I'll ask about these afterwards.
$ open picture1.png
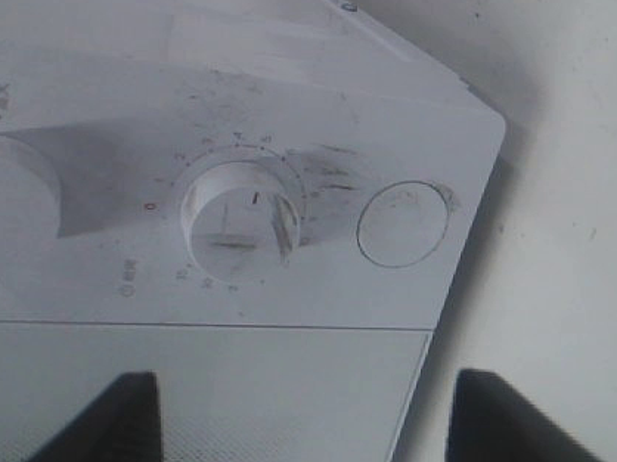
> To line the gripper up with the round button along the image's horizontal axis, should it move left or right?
right
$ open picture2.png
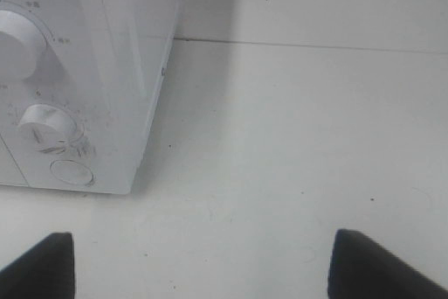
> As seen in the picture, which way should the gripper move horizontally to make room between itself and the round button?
right
